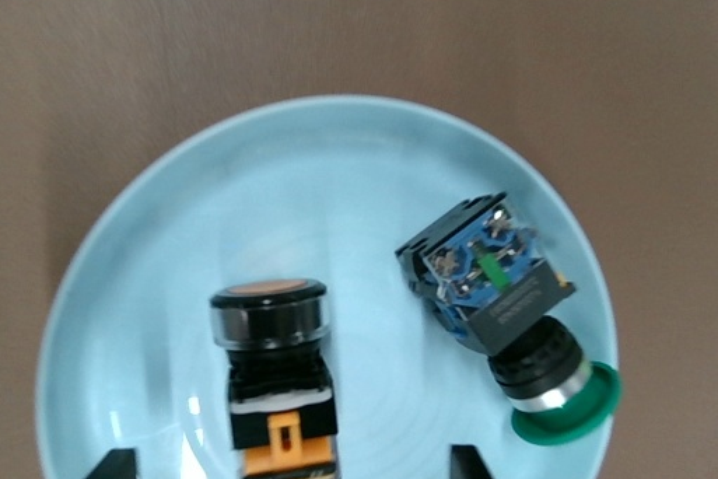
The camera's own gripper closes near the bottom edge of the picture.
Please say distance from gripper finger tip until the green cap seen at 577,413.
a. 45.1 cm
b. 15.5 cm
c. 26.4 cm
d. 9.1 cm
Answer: d
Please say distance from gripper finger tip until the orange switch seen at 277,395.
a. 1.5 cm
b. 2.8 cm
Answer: b
